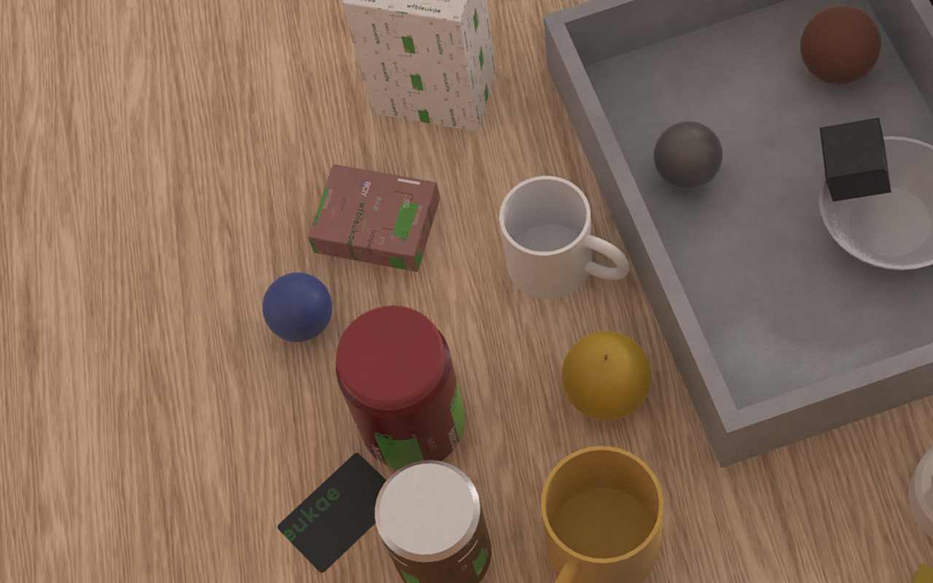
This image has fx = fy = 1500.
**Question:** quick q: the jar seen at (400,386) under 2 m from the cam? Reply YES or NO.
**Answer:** YES.

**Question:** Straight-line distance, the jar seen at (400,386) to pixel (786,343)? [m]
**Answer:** Approximately 0.33 m.

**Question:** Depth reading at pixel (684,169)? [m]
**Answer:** Roughly 1.22 m from the viewpoint.

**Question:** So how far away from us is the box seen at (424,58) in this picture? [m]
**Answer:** I'd say 1.22 m.

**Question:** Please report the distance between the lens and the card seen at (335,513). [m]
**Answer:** That's 1.16 m.

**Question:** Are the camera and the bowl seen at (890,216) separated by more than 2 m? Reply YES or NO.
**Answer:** NO.

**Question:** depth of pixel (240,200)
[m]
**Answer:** It's about 1.30 m away.

